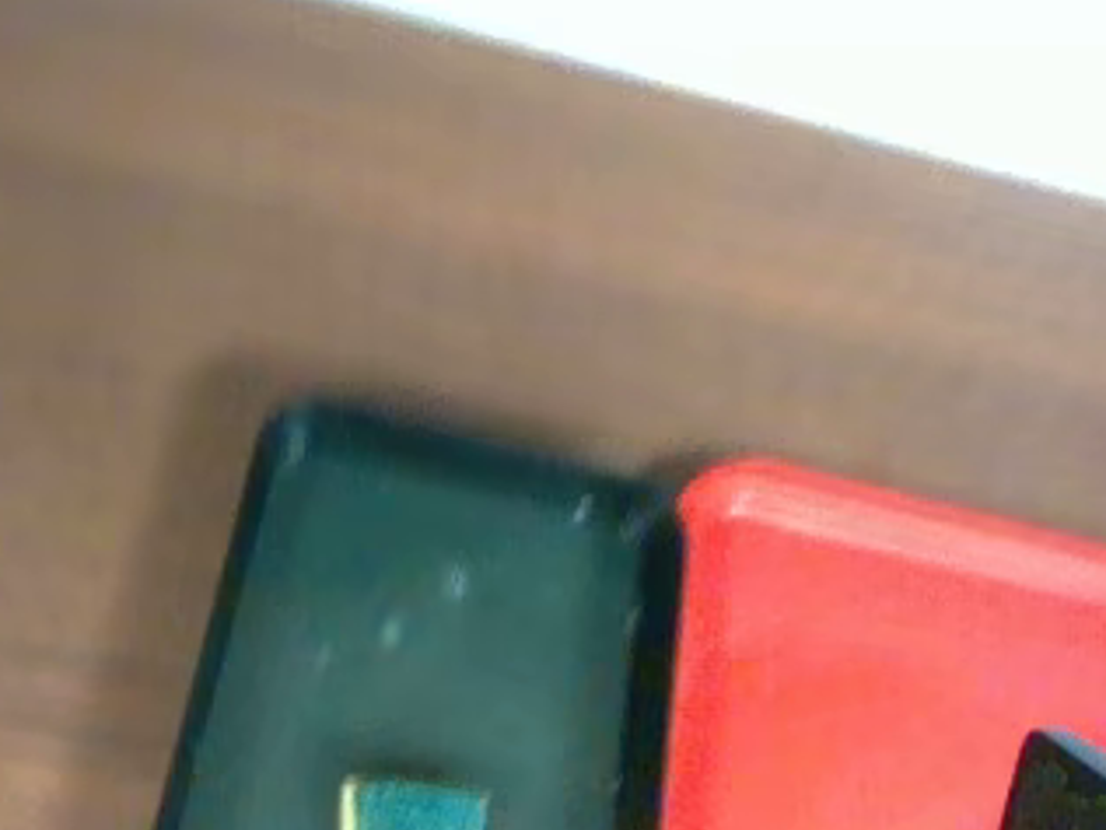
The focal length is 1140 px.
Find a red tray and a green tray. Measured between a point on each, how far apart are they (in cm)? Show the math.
Red tray: pixel (908, 628), depth: about 53.5 cm
Green tray: pixel (446, 590), depth: about 49.4 cm
Offset across the image: about 21.9 cm
Depth offset = 53.5 - 49.4 = 4.1 cm
Distance = sqrt(offset across the image^2 + depth offset^2) = sqrt(21.9^2 + 4.1^2) = 22.3 cm
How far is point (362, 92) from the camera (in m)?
0.61
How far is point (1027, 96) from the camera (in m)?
0.63
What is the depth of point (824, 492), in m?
0.54
